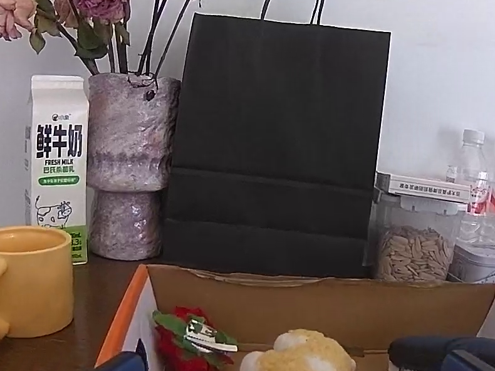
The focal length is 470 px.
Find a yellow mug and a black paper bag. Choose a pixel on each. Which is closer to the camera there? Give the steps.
Yellow mug: pixel (19, 292), depth ~ 33.2 cm
Black paper bag: pixel (281, 108), depth ~ 55.8 cm
Compare the depths: 33.2 < 55.8
Answer: yellow mug
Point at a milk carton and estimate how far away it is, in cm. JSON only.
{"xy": [57, 103], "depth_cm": 48.8}
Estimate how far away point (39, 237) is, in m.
0.399
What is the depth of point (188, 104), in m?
0.550
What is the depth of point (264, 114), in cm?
55.8
